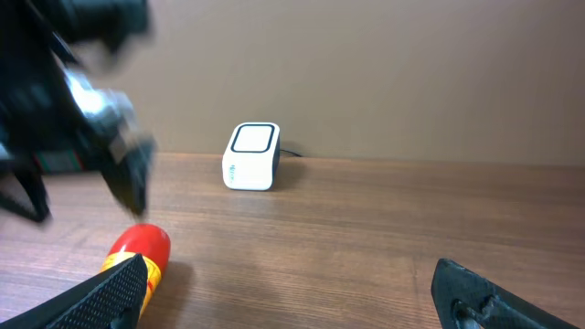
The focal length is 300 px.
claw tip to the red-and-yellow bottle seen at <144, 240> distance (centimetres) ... 27.5
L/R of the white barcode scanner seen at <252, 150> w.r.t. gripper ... left
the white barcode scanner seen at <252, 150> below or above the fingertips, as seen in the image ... above
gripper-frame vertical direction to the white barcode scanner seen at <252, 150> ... down
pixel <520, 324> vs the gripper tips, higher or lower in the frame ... lower
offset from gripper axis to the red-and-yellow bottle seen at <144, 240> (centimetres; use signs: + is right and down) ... -15.7, 13.6
